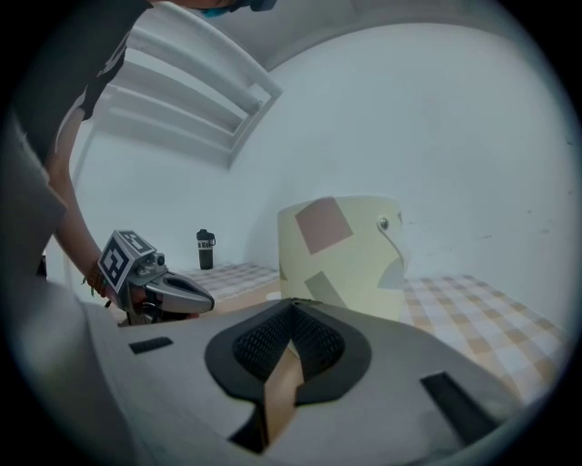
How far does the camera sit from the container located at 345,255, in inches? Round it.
Close to 4 inches.
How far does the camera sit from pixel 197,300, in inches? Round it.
Close to 7 inches.
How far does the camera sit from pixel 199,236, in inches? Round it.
Close to 26 inches.
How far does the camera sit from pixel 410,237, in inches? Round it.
Close to 14 inches.
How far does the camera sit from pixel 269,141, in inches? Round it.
Close to 29 inches.
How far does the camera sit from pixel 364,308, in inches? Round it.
Close to 4 inches.
